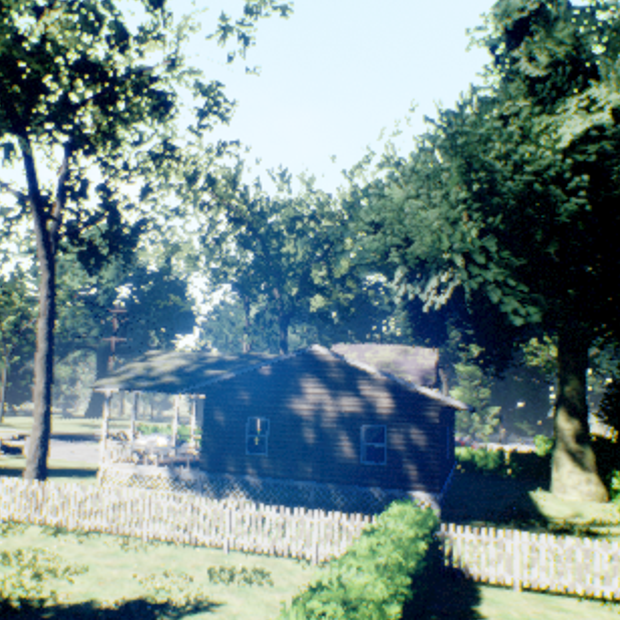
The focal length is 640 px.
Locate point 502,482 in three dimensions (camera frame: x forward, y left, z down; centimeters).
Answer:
(4388, -1252, 1128)

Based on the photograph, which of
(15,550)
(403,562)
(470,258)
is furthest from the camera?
(470,258)

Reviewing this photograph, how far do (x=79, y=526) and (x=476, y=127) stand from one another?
20441mm

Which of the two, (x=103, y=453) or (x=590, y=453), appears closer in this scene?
(x=103, y=453)

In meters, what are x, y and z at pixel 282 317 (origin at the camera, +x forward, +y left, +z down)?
(49.73, 2.25, 0.48)

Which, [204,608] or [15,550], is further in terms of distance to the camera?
[15,550]

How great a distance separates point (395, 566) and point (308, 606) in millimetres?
2463

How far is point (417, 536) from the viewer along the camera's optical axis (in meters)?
13.1

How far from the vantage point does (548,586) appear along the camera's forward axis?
55.2 ft

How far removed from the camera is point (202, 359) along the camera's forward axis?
1306 inches

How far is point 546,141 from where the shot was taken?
83.5 ft

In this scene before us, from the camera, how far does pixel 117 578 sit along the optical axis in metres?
14.6

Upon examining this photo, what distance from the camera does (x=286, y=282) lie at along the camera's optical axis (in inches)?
1936

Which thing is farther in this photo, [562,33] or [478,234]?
[478,234]

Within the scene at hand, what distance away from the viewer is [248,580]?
49.0 ft

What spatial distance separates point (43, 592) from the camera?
13186 millimetres

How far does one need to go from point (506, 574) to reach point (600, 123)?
16.5 m

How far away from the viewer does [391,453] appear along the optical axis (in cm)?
2646

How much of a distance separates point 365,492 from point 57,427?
6143 cm

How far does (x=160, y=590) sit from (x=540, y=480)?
3895 cm

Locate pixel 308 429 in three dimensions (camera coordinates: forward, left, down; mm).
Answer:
(27402, 135, 5009)

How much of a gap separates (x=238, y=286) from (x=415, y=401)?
32636 mm

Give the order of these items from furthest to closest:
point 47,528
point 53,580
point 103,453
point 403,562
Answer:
point 103,453
point 47,528
point 53,580
point 403,562
